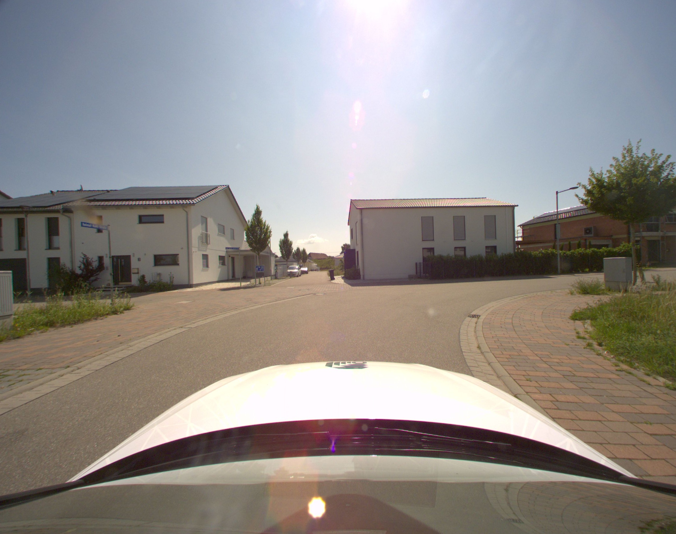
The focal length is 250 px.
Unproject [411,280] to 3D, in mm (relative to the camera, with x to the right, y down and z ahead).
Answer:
(5214, 1086, 19163)

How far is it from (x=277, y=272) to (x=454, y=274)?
22553 mm

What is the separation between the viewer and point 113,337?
539 cm

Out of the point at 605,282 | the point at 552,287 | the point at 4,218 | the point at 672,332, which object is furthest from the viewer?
the point at 4,218

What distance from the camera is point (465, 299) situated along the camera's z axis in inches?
407

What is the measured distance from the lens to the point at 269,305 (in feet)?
32.1

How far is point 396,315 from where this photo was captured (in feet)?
24.8

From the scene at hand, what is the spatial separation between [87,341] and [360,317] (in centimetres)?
597

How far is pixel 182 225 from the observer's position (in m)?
18.5

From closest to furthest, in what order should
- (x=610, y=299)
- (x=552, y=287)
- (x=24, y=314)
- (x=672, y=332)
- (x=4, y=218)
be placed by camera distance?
(x=672, y=332) < (x=610, y=299) < (x=24, y=314) < (x=552, y=287) < (x=4, y=218)

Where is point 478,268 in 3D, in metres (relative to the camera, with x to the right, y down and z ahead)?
(10.39, 0.25, 19.35)

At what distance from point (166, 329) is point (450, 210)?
21837 mm

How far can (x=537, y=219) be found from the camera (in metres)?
36.3

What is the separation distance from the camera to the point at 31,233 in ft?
59.4

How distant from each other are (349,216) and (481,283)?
16314 mm

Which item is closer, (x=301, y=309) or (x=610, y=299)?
(x=610, y=299)

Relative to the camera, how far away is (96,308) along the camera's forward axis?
7526mm

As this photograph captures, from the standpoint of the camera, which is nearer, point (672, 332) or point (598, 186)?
point (672, 332)

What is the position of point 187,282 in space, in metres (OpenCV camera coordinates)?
(-11.38, 1.21, 18.54)

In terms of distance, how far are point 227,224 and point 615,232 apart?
40410 millimetres

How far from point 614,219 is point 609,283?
10.4ft

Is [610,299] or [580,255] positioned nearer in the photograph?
[610,299]

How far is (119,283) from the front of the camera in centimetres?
1851
